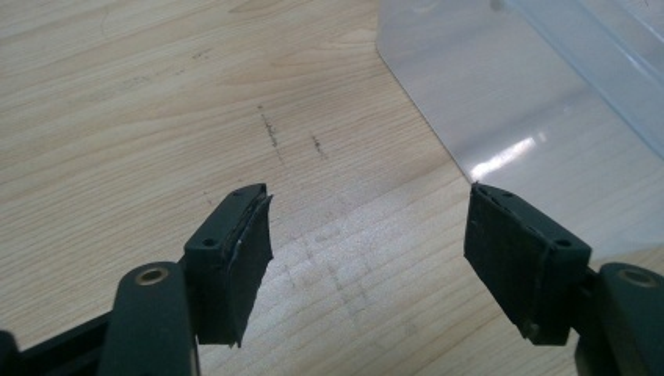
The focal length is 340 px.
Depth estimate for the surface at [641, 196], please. 16.4 centimeters, roughly.
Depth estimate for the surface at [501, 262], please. 8.6 centimeters, roughly.
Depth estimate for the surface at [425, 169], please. 17.3 centimeters, roughly.
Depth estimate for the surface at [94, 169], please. 17.9 centimeters, roughly.
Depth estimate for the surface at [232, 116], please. 18.9 centimeters, roughly.
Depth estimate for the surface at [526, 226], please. 7.6 centimeters, roughly.
